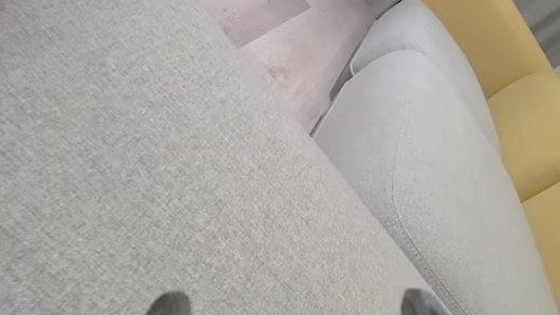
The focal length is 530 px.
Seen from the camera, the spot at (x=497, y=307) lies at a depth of 26 in.
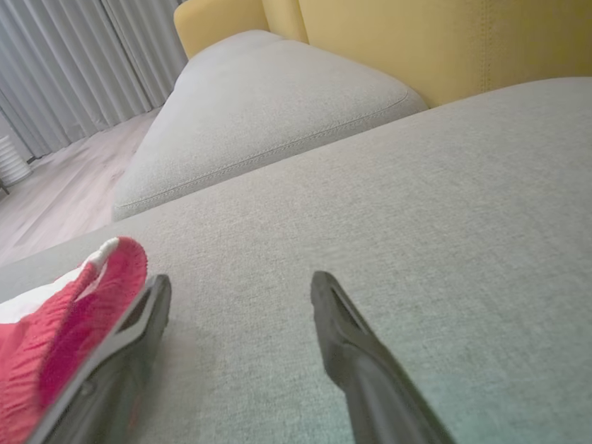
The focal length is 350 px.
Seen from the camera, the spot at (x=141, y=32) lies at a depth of 123 in.
